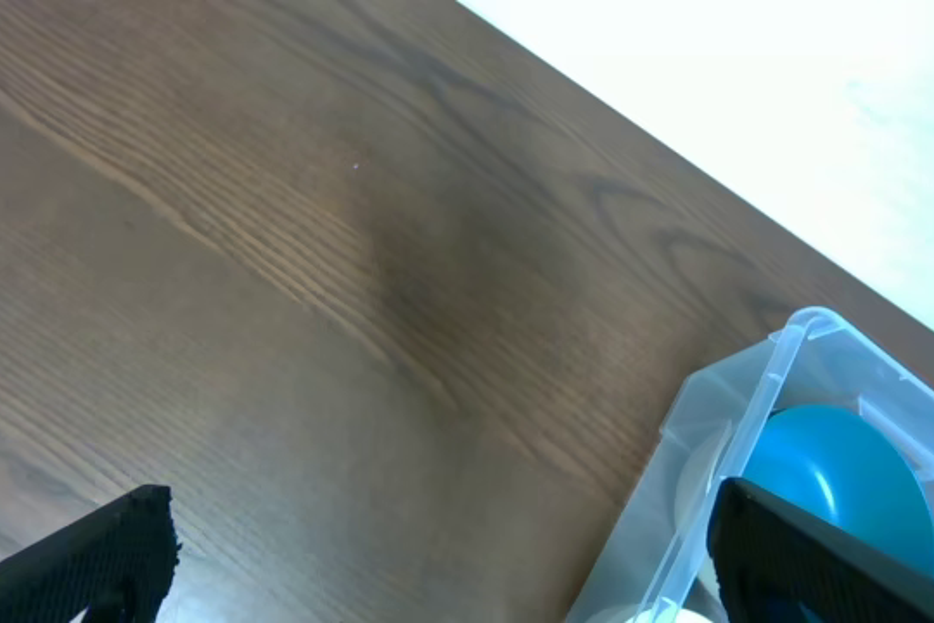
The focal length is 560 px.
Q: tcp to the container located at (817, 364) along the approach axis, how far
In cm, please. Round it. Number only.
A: 28
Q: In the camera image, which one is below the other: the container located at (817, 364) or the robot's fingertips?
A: the robot's fingertips
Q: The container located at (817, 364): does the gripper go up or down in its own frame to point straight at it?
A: down
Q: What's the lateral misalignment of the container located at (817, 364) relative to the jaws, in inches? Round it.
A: right by 11
